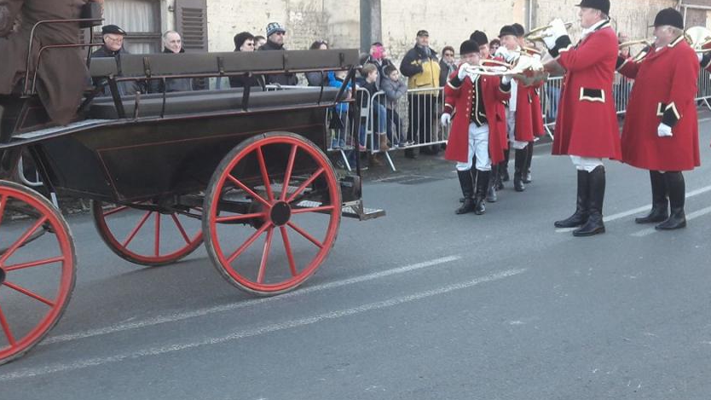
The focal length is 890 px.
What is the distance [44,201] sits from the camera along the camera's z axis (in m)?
4.80

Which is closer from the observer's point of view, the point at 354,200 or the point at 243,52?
the point at 243,52

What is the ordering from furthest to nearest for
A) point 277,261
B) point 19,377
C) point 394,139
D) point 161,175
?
point 394,139 > point 277,261 > point 161,175 > point 19,377

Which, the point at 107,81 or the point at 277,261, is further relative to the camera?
the point at 277,261

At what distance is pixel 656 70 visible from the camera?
7838 mm

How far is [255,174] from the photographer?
5.93m

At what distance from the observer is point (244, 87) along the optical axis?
18.6ft

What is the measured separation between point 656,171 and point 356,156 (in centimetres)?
309

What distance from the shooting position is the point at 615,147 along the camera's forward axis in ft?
25.4

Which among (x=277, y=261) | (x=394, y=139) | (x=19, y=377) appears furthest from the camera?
(x=394, y=139)

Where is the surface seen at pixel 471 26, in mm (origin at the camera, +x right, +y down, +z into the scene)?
(2281, -3442, 17455)

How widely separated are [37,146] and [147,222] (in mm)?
3252

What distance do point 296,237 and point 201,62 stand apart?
277 cm

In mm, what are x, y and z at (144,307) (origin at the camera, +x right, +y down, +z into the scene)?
(-1332, 679, 5836)

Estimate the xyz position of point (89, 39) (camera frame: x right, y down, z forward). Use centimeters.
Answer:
(-163, -99, 563)

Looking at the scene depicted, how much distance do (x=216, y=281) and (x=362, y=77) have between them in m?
6.49

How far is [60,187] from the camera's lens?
555cm

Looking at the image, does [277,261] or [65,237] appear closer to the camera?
[65,237]

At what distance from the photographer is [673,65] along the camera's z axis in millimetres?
7706

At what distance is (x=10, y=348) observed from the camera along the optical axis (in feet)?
15.8

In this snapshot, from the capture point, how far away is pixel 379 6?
12462 mm

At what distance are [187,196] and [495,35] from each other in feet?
43.4

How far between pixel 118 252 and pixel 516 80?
442 centimetres
